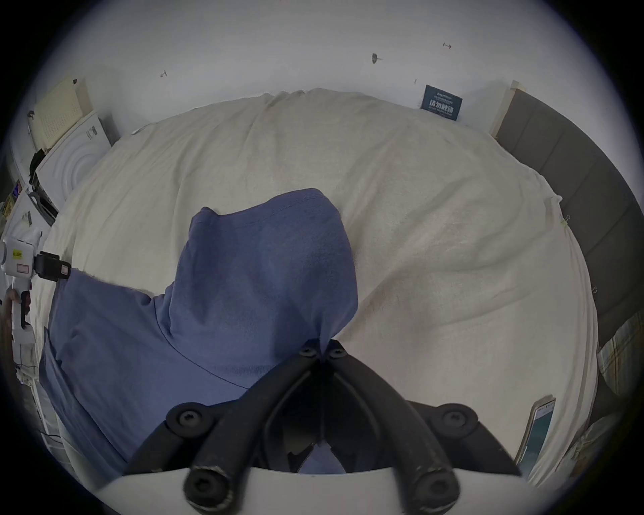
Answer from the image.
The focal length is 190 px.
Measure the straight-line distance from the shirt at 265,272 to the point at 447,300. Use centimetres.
16.2
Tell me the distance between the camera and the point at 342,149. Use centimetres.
26.7
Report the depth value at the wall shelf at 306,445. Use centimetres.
Not visible.
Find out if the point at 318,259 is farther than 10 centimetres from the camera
Yes.
